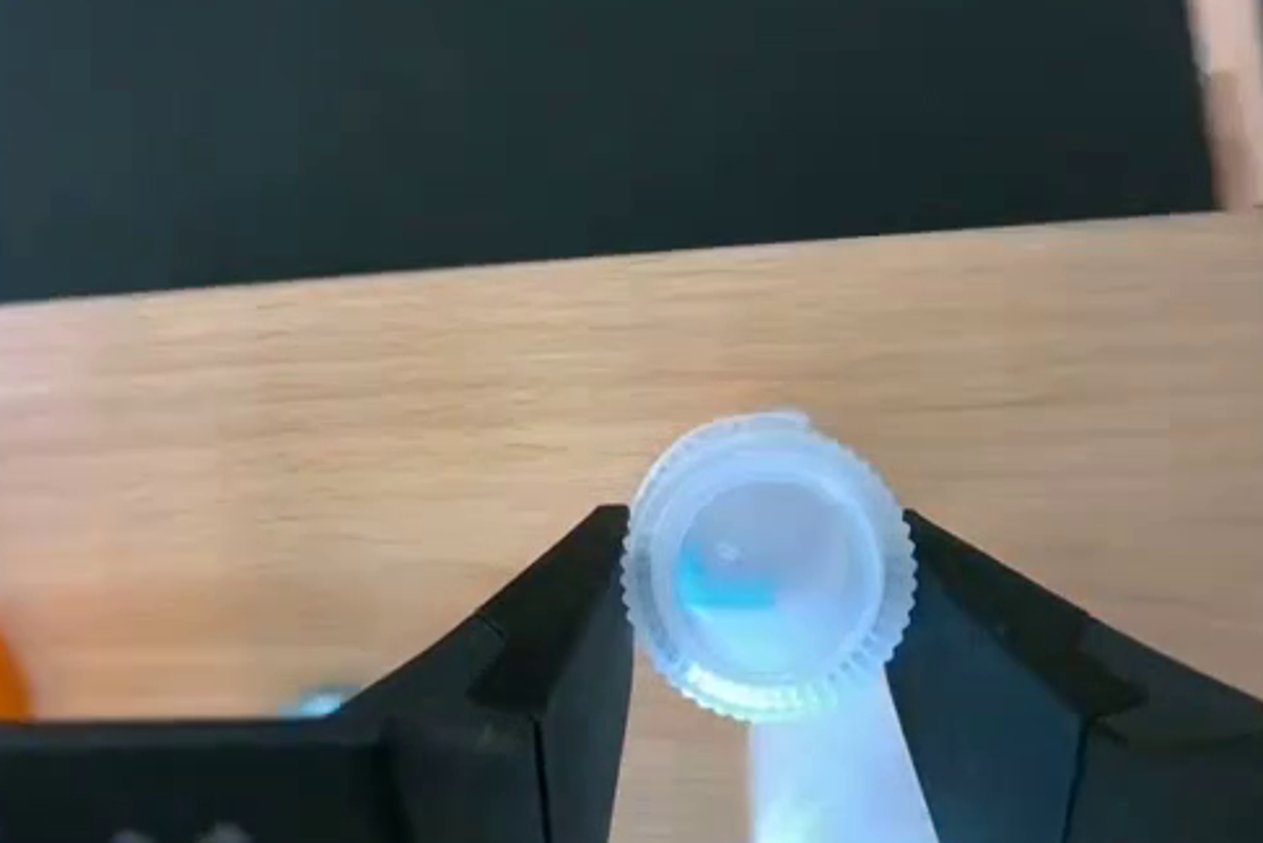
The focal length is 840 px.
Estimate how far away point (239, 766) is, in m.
0.035
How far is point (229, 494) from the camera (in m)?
0.152
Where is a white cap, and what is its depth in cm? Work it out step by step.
Pixel: (766, 577)
Endpoints: (742, 416), (792, 718)
Span in the image = sqrt((792 - 742)^2 + (718 - 416)^2) = 306 px
Real span ≈ 3.2 cm
Distance from the camera = focal length * real span / span in the image = 840 * 3.2 / 306 = 8.8 cm
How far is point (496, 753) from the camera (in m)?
0.052
